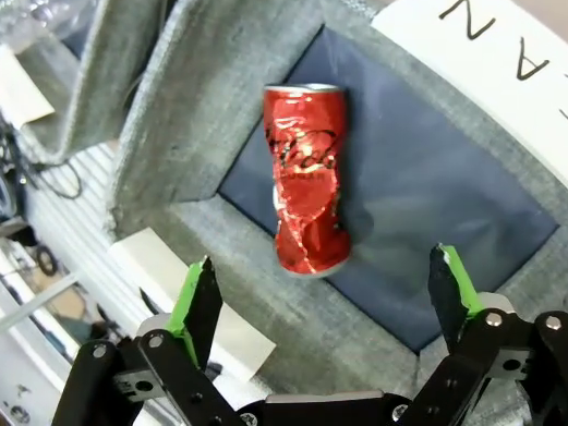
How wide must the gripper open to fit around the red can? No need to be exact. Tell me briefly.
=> About 4 centimeters.
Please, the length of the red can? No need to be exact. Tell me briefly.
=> Around 12 centimeters, longest side.
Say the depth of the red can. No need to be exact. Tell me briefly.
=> Roughly 25 centimeters.
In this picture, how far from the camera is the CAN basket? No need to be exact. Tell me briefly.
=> Approximately 25 centimeters.
